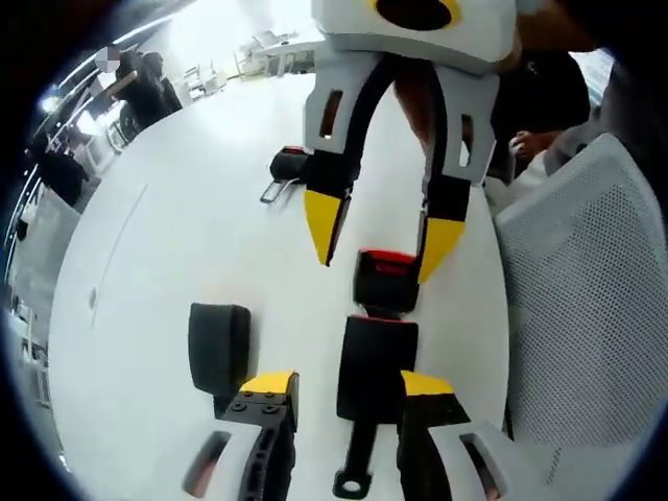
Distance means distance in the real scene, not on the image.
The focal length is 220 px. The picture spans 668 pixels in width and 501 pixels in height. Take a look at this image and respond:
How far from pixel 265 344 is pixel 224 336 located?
35mm

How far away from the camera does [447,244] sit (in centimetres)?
11.2

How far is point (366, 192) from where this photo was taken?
219 mm

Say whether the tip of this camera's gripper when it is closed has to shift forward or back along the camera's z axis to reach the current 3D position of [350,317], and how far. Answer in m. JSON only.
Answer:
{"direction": "forward", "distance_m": 0.030}

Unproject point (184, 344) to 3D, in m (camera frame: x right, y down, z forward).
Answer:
(-0.149, 0.075, 0.159)

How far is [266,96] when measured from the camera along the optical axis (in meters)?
0.352

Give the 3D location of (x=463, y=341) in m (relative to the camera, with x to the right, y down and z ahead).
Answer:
(0.101, 0.063, 0.156)

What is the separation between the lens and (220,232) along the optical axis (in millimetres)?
207

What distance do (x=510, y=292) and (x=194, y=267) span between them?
0.333 meters

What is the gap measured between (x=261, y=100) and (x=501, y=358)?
0.564 metres

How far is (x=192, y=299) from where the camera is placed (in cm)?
17.8

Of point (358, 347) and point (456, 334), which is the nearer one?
point (358, 347)

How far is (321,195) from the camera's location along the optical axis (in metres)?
0.117

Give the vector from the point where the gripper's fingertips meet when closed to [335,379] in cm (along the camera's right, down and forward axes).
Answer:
(-0.9, 2.7, 3.4)

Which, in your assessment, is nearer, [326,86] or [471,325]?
[326,86]

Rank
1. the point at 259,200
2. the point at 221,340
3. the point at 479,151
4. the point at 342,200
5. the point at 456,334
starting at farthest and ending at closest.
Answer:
the point at 259,200 > the point at 456,334 > the point at 221,340 > the point at 342,200 > the point at 479,151

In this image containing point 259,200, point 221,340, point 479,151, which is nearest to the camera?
point 479,151

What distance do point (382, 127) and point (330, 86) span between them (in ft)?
0.726

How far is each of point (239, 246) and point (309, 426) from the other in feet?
0.563

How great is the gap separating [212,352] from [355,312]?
0.380 ft

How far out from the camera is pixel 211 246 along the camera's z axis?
20.0 cm

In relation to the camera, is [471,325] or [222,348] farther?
[471,325]

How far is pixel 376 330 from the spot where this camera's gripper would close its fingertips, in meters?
0.034

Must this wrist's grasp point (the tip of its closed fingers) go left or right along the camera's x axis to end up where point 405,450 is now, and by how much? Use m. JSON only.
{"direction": "right", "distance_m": 0.017}

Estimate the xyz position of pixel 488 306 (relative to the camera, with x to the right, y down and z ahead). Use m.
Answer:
(0.133, 0.037, 0.166)

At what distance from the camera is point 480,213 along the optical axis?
0.207 m

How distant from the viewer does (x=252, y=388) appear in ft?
0.246
